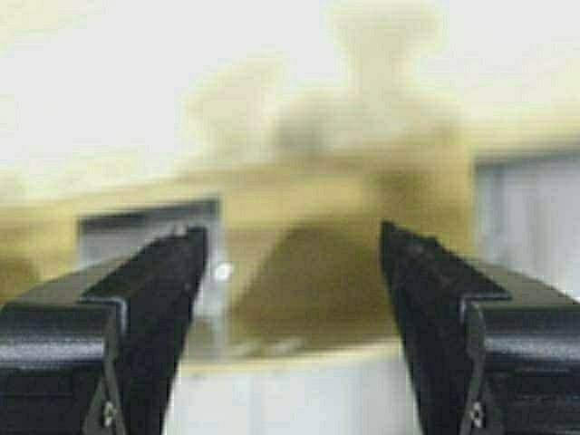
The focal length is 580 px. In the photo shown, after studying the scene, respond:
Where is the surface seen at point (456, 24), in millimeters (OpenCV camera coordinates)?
(135, -172, 562)

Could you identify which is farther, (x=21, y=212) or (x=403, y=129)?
(x=21, y=212)

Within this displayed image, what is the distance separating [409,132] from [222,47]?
24.6 cm

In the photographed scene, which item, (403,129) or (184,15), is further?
(184,15)

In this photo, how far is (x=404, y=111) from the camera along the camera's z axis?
491 millimetres

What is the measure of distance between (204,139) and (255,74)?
0.278ft

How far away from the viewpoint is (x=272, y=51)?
0.606m

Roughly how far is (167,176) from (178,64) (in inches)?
5.24

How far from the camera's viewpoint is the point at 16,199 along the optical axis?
651 millimetres

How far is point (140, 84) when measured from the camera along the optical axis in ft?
2.132

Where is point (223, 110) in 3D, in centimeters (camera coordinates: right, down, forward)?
(-9.4, -9.5, 60.0)

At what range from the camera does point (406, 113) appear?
1.608 ft

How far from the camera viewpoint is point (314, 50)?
1.939 feet

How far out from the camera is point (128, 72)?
0.662m

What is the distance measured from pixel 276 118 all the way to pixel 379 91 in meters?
0.106

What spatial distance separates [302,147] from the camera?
0.547 meters

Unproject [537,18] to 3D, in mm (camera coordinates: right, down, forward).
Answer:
(206, -172, 542)

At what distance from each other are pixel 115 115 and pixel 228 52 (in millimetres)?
146

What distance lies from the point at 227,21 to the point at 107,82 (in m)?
0.157

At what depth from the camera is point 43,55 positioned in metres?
0.640
